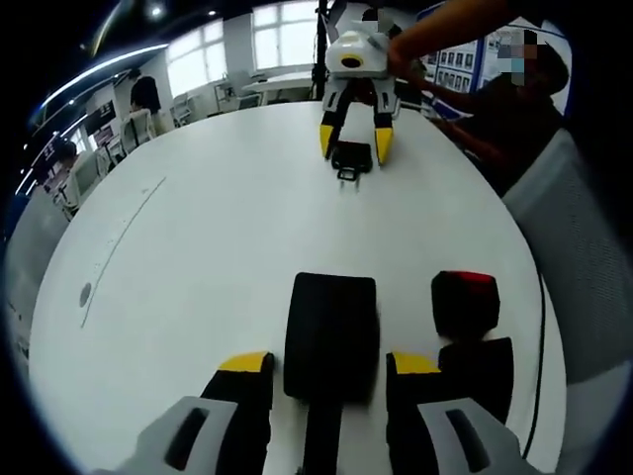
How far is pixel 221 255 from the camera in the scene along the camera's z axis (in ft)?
0.583

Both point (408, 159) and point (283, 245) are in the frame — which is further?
point (408, 159)

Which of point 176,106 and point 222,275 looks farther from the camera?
point 176,106

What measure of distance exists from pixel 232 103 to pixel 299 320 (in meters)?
4.379

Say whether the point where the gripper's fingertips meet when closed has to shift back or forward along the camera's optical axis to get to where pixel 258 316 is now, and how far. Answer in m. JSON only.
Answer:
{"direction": "forward", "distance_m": 0.029}

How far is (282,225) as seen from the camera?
19.9 centimetres

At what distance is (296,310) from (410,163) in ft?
0.881

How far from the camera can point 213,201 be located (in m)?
0.229

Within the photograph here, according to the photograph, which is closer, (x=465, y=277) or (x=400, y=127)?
(x=465, y=277)

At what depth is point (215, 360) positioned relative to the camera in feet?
0.400

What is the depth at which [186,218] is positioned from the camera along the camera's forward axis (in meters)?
0.214

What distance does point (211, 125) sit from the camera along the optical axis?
47.7 cm

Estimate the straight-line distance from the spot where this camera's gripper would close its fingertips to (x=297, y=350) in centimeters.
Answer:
2.3

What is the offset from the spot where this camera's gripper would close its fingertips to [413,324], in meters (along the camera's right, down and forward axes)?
(0.061, -0.007, 0.022)

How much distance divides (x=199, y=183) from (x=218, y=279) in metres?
0.187

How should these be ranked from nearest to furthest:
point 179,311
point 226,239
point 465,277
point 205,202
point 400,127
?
point 465,277 < point 179,311 < point 226,239 < point 205,202 < point 400,127

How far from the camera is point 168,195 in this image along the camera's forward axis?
25.1 cm

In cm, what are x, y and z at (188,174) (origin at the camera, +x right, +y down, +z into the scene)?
(-23.5, -13.5, 28.4)

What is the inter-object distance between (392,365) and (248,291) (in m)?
0.118

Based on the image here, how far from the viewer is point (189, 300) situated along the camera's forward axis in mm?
150

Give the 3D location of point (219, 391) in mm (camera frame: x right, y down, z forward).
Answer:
(-44, 57, 65)

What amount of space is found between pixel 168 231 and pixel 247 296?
0.500ft

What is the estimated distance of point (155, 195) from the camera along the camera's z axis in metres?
0.258

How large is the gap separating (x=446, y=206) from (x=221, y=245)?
251 mm

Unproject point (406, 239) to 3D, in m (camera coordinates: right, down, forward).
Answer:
(0.075, -0.012, 0.184)

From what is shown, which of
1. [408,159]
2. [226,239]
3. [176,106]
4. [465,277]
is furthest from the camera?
[176,106]

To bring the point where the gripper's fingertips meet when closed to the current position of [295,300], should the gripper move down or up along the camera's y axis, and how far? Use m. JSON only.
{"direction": "up", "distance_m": 0.031}
